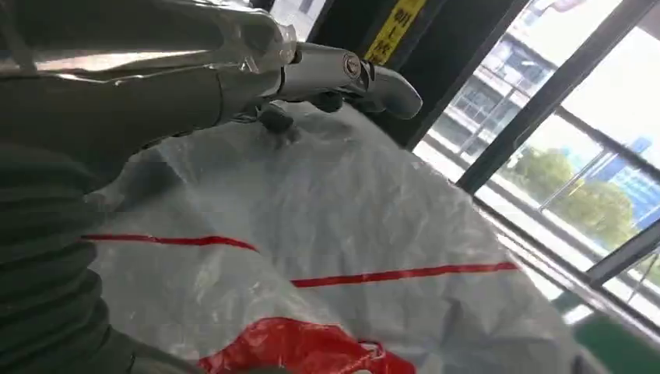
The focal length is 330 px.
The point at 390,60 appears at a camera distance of 33.3 centimetres.
